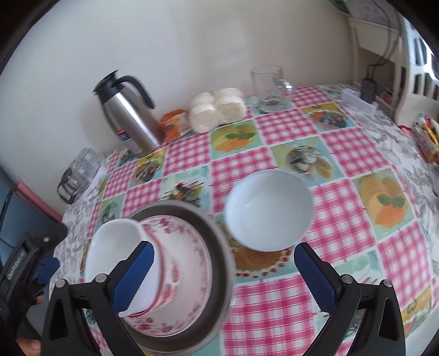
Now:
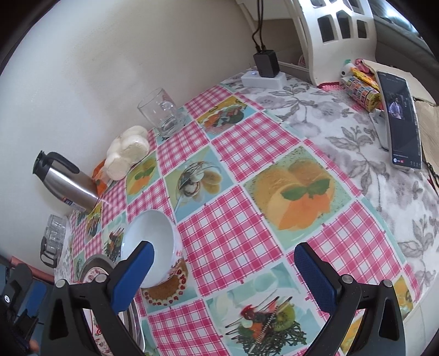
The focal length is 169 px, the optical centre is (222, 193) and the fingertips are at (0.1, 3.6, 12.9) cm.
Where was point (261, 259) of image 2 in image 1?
[362, 243]
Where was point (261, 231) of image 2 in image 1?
[364, 221]
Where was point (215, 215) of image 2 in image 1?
[328, 197]
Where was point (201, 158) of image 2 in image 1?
[312, 144]
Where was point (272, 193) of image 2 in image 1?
[372, 195]
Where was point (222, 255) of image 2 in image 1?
[333, 234]
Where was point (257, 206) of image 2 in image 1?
[362, 201]
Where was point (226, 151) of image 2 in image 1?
[335, 147]
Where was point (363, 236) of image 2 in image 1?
[418, 246]
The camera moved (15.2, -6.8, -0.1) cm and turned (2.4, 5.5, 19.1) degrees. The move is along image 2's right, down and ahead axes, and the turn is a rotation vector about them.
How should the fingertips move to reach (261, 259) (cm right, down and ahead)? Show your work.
Same point in image 1: (362, 243)
Lens distortion: too large to triangulate
Estimated depth: about 19.3 cm
Right of the camera: about 4.8 cm
Down from the camera: about 8.2 cm
From the fingertips = (right, down, depth) - fingertips = (4.8, 8.2, 19.3) - (0.1, 3.6, 12.9) = (4.7, 4.6, 6.4) cm
Between the fingers? no
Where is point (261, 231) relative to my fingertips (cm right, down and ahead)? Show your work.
Same point in image 1: (364, 221)
Lens distortion: too large to triangulate
Estimated depth: about 20.9 cm
Right of the camera: about 5.0 cm
Down from the camera: about 4.9 cm
From the fingertips = (right, down, depth) - fingertips = (5.0, 4.9, 20.9) - (0.1, 3.6, 12.9) = (4.9, 1.3, 8.0) cm
Between the fingers? no
